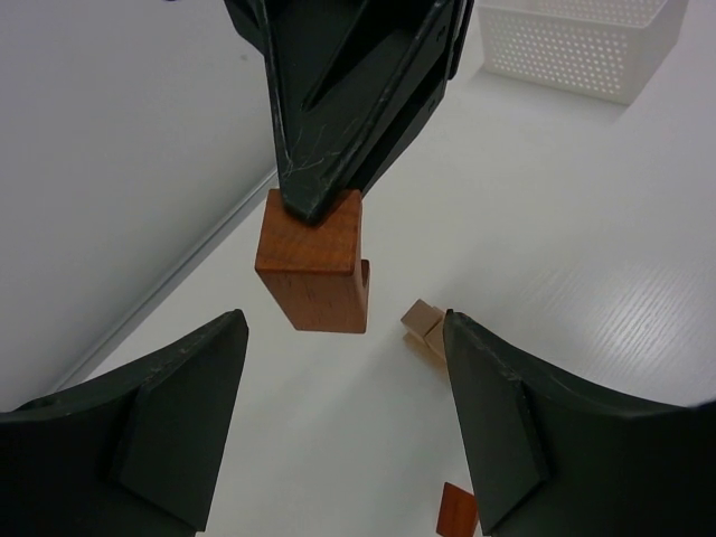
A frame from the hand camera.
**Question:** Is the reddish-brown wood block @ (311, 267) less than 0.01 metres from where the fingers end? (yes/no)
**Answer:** no

